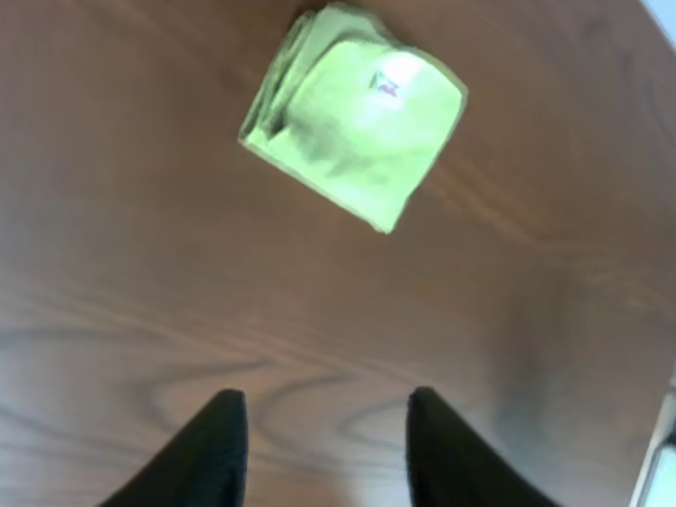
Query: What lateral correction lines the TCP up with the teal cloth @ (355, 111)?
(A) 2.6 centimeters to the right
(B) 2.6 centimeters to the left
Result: (A) 2.6 centimeters to the right
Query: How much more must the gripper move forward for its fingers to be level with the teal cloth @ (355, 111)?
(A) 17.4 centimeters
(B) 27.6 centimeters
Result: (B) 27.6 centimeters
